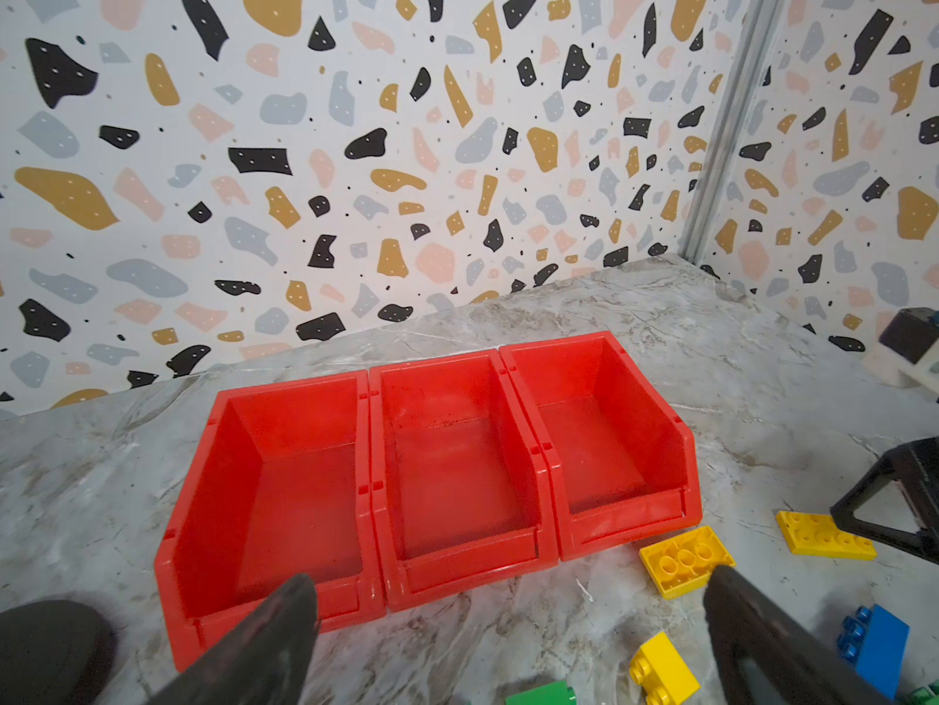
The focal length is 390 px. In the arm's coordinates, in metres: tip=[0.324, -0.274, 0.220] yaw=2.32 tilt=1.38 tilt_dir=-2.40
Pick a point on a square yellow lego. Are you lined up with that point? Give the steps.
Square yellow lego: at (659, 671)
Going straight down, the gripper lands: below the image
Offset right in the image: about 0.098 m
Offset up in the image: about 0.039 m
Image right, in the arm's axes = (cos(yaw), sin(yaw)) = (cos(2.32), sin(2.32)) = (-0.681, 0.732)
Image up, in the arm's axes = (-sin(yaw), cos(yaw)) = (-0.732, -0.681)
Move = offset right * image right + offset up * image up = 0.098 * (-0.681, 0.732) + 0.039 * (-0.732, -0.681) = (-0.095, 0.045) m
Goal = tip + move = (0.324, -0.274) + (-0.095, 0.045) = (0.229, -0.229) m
Length of the move = sqrt((-0.095)^2 + 0.045^2) = 0.105 m
Lined up (within 0.02 m)? 0.105 >= 0.02, so no
